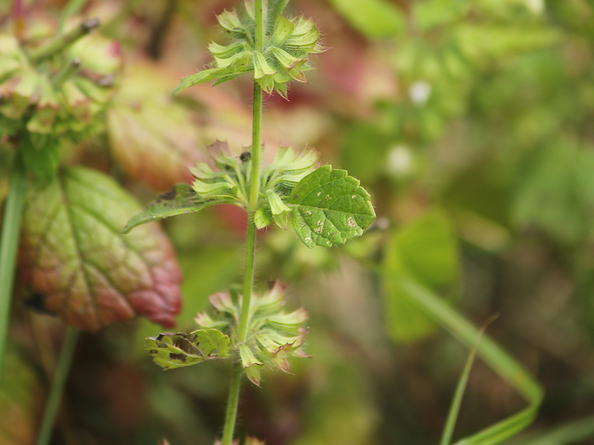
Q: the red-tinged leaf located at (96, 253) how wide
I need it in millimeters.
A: About 30 millimetres
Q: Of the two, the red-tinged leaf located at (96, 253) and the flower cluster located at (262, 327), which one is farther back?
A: The red-tinged leaf
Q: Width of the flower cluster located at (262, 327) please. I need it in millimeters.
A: About 21 millimetres
